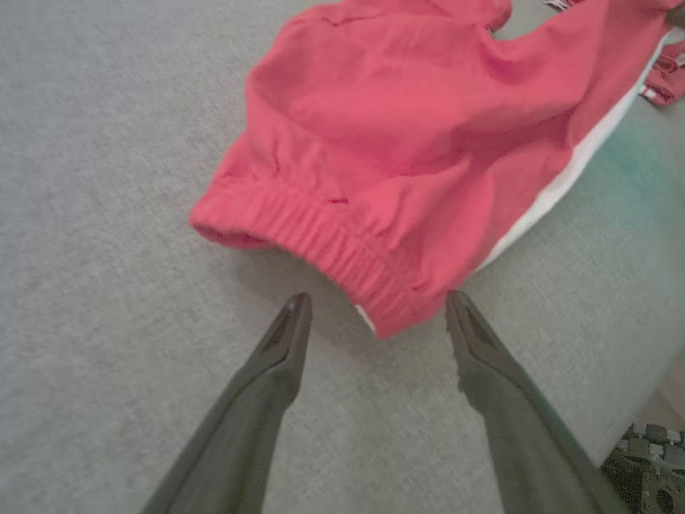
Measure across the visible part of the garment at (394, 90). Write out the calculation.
True span ≈ 16.3 cm
Opposite edges: (284, 27), (566, 190)
Span in the image = √((566 - 284)² + (190 - 27)²) = 326 px
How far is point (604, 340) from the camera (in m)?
0.202
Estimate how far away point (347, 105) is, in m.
0.143
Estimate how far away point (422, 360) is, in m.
0.156
